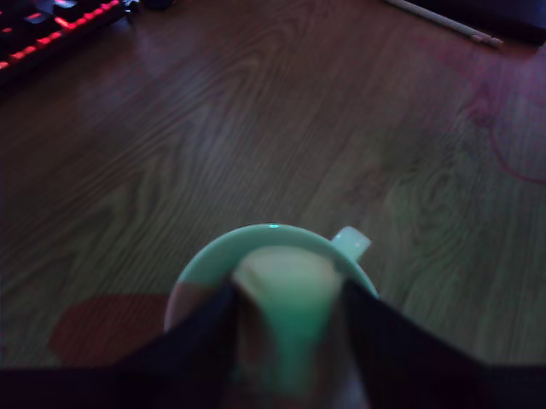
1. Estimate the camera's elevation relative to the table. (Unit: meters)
0.22
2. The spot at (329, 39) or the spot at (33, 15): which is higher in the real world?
spot at (33, 15)
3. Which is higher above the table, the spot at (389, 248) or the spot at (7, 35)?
spot at (7, 35)
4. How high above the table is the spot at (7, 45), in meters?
0.03
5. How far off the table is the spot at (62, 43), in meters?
0.02
